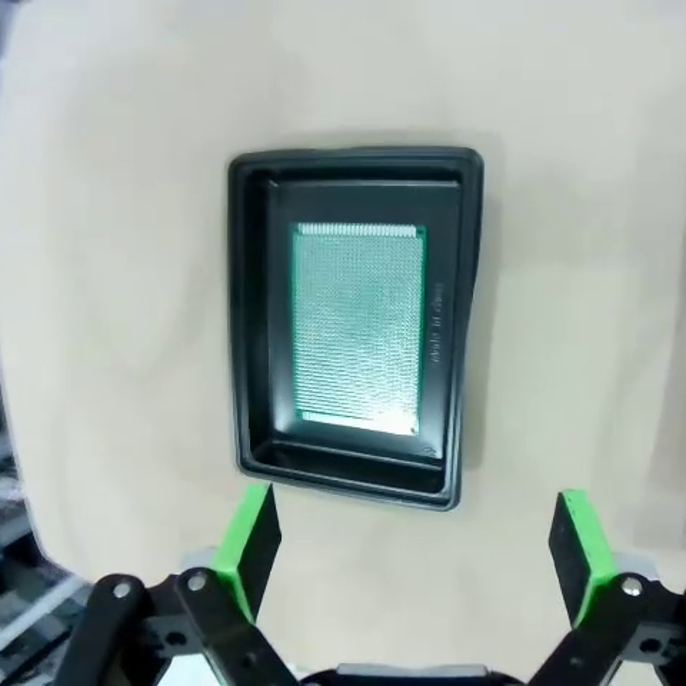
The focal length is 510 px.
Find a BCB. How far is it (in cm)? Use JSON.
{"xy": [358, 326], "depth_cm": 29.2}
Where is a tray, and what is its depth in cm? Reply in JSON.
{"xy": [358, 159], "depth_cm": 24.6}
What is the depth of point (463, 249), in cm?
24.1
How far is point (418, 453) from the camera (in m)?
0.300
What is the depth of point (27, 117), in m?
0.328
